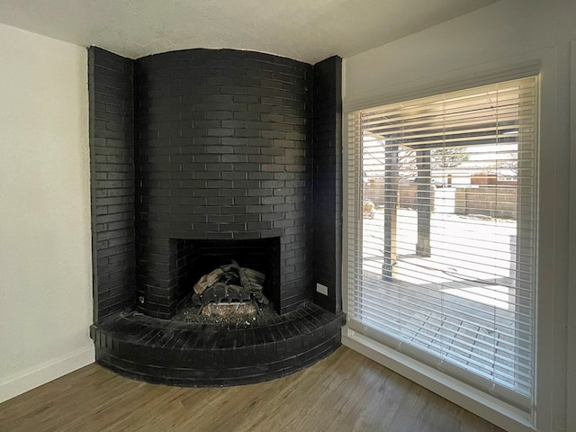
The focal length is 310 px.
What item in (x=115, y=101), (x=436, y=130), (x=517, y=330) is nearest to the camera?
(x=517, y=330)

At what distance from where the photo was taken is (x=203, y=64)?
2.25m

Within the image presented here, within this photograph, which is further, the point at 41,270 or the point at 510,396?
the point at 41,270

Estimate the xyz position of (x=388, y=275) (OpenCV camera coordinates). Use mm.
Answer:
(753, 449, 2295)

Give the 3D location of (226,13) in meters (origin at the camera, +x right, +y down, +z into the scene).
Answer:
(-0.36, -1.18, 1.79)

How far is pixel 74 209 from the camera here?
223cm

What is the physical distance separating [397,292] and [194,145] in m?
1.85

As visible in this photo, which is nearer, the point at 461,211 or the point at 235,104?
the point at 461,211

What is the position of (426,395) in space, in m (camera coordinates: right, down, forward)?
(0.89, 1.16, 1.97)

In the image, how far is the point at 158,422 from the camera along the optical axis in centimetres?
175

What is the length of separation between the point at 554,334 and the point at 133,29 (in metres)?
2.96

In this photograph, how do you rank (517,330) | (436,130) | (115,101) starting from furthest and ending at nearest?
(115,101), (436,130), (517,330)

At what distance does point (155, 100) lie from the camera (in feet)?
7.72

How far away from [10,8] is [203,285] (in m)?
2.17

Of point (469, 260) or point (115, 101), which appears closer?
point (469, 260)

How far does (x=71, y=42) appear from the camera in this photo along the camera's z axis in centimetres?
215

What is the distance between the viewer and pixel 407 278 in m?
2.19

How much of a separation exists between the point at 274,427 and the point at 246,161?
1736 mm

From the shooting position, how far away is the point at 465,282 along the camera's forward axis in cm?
188

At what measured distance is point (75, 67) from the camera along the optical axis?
2.19 meters

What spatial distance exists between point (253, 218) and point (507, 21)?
6.36 ft

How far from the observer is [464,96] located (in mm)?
1851

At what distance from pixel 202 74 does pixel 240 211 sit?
1.05m
